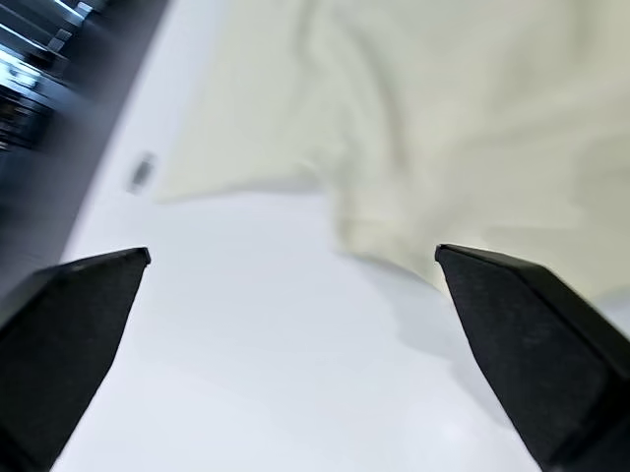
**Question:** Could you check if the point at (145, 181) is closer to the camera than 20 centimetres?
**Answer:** no

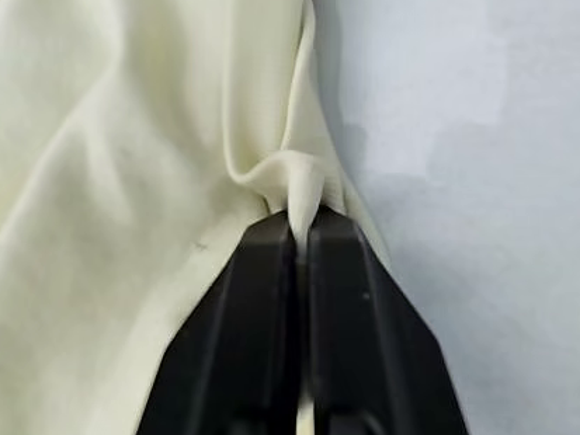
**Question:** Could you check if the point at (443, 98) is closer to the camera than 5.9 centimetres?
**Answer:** no

